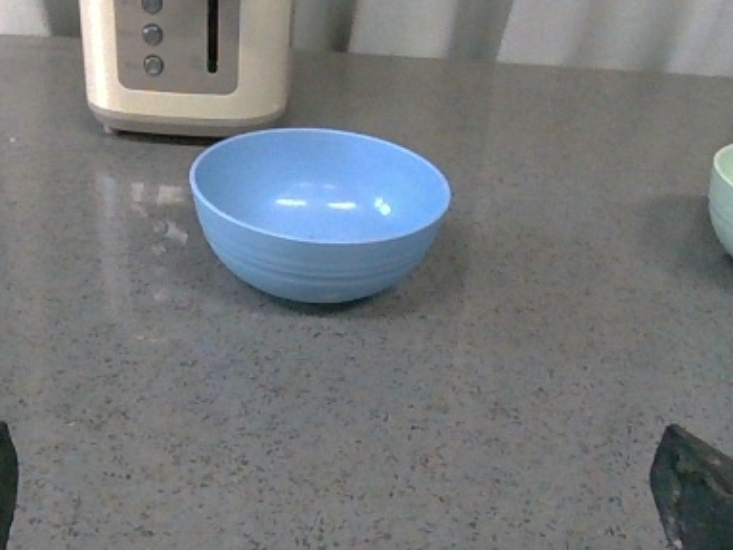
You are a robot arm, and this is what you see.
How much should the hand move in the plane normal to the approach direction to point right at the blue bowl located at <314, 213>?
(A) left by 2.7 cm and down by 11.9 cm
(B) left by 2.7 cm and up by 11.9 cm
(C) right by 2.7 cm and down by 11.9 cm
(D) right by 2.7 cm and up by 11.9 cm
C

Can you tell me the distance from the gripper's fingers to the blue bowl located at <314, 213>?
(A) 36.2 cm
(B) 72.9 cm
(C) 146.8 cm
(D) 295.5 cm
A

